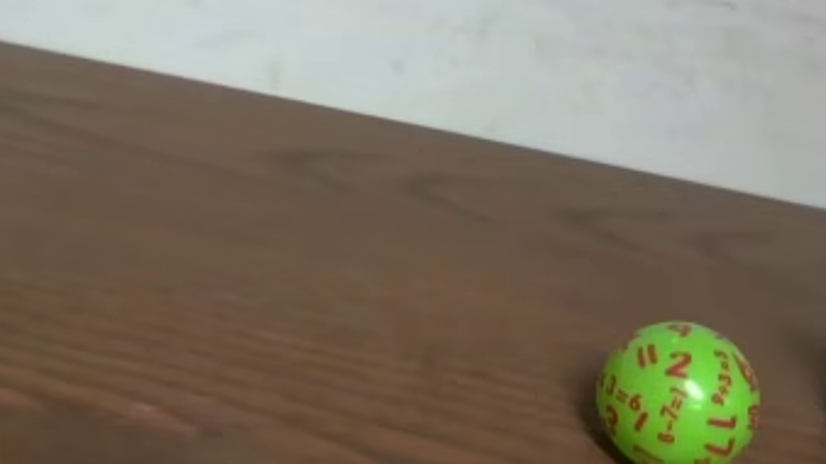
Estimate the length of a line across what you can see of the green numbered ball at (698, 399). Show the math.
Physical span ≈ 6.4 cm
Edge pixels: (597, 399), (758, 399)
Span in the image = 758 − 597 = 161 px
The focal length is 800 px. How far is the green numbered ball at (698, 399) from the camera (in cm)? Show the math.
Distance from the camera = focal length × physical span / span in the image = 800 × 6.4 / 161 = 31.8 cm
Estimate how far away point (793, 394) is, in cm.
42.3
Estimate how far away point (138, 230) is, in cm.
42.1
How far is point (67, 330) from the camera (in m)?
0.348
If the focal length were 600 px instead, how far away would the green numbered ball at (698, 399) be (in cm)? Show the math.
Distance from the camera = focal length × physical span / span in the image = 600 × 6.4 / 161 = 23.9 cm
